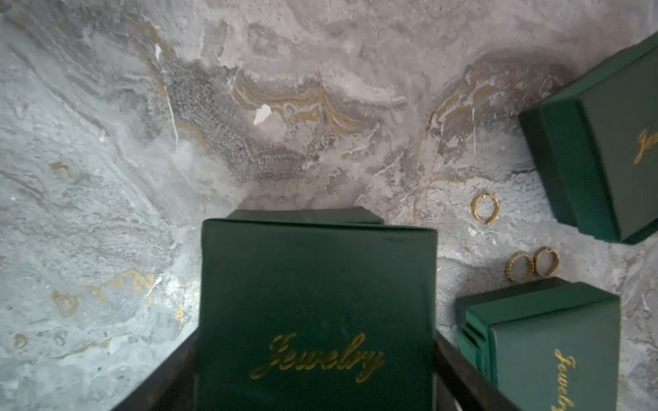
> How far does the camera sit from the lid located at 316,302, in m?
Roughly 0.072 m from the viewpoint.
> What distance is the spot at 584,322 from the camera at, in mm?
137 mm.
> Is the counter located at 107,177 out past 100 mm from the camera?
yes
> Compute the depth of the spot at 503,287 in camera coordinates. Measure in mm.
Its depth is about 171 mm.
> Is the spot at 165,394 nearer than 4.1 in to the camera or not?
yes
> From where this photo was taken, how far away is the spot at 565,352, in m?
Roughly 0.137 m.
